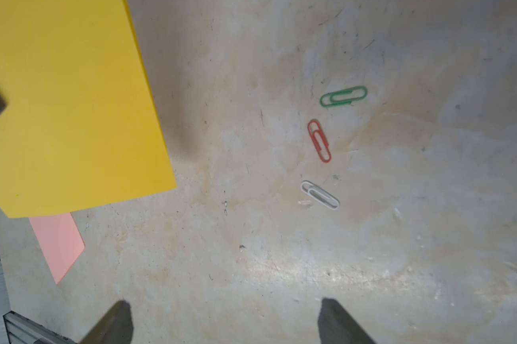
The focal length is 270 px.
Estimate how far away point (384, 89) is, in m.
0.154
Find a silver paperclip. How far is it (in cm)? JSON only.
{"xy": [319, 194], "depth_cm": 18.3}
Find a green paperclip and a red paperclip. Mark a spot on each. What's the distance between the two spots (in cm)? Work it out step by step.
Green paperclip: pixel (343, 95), depth ≈ 16.6 cm
Red paperclip: pixel (319, 141), depth ≈ 17.8 cm
Offset in the image plane ≈ 2.8 cm
Depth offset = 17.8 - 16.6 = 1.2 cm
Straight-line distance = √(offset in the image plane² + depth offset²) = √(2.8² + 1.2²) = 3.0 cm
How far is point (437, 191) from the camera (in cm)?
14.6
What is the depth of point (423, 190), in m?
0.150
